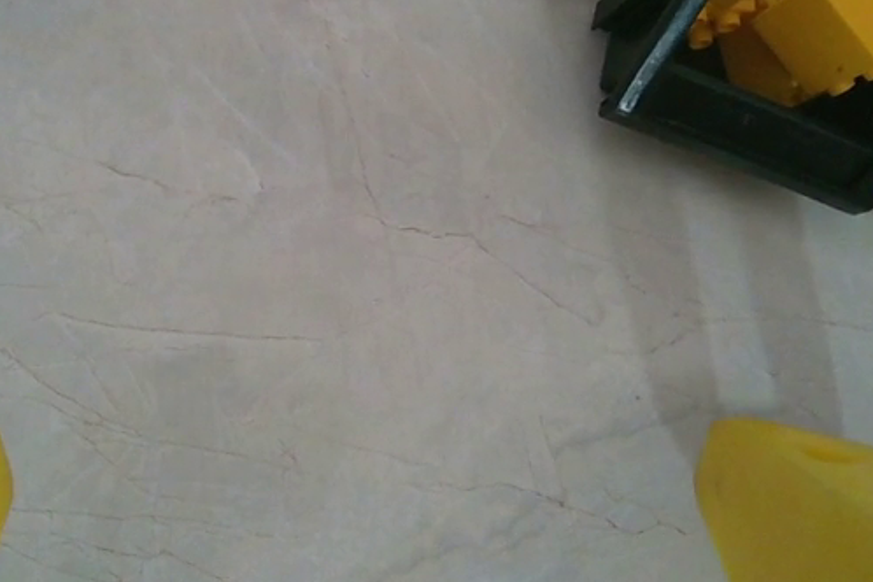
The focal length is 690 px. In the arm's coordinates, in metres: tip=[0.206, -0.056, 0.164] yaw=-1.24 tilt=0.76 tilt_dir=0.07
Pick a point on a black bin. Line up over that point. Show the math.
Black bin: pixel (840, 151)
Where the gripper would land: (242, 419)
Offset right in the picture ≈ 0.219 m
Offset up in the picture ≈ 0.097 m
Picture right, in the arm's axes = (cos(yaw), sin(yaw)) = (cos(-1.24), sin(-1.24)) = (0.325, -0.946)
Picture up, in the arm's axes = (-sin(yaw), cos(yaw)) = (0.946, 0.325)
Move = offset right * picture right + offset up * picture up = 0.219 * (0.325, -0.946) + 0.097 * (0.946, 0.325) = (0.163, -0.176) m
New position = tip + move = (0.206, -0.056) + (0.163, -0.176) = (0.369, -0.232) m
Distance to move = sqrt(0.163^2 + (-0.176)^2) = 0.240 m
Lined up already (within 0.02 m)? 0.240 >= 0.02, so no
